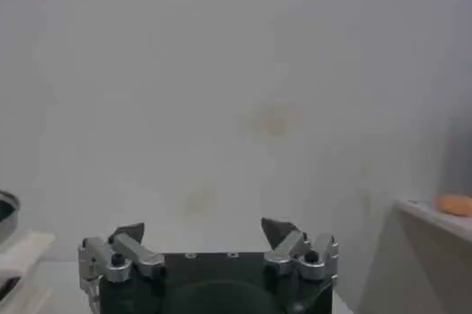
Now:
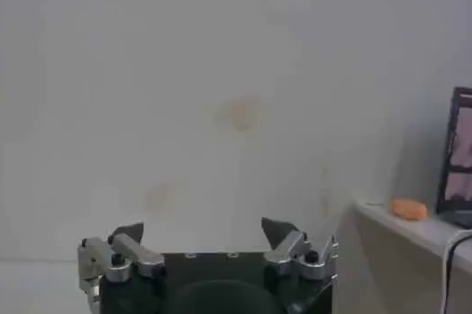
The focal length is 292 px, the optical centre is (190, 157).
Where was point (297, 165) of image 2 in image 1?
[333, 166]
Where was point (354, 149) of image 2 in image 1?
[392, 147]
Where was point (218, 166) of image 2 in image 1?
[254, 171]
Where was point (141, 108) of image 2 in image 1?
[180, 122]
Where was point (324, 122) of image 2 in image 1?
[358, 122]
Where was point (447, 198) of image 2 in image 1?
out of view
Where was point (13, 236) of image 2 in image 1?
[76, 239]
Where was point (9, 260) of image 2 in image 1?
[73, 260]
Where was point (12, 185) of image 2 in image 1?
[74, 195]
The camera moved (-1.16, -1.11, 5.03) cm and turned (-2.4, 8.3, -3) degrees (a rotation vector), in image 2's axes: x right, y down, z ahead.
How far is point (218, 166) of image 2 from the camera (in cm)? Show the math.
Match in image 1: (254, 171)
Lens distortion: small
Without the rotation = (254, 171) rotated by (2.4, -8.3, 3) degrees = (210, 161)
Shift in x = 210 - 218 = -8 px, too small to triangulate
Estimated depth ≈ 59.1 cm
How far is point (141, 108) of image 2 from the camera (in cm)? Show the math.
Match in image 1: (180, 122)
Lens distortion: small
Without the rotation = (180, 122) rotated by (2.4, -8.3, 3) degrees = (139, 107)
Shift in x = 139 - 141 = -2 px, too small to triangulate
Estimated depth ≈ 54.8 cm
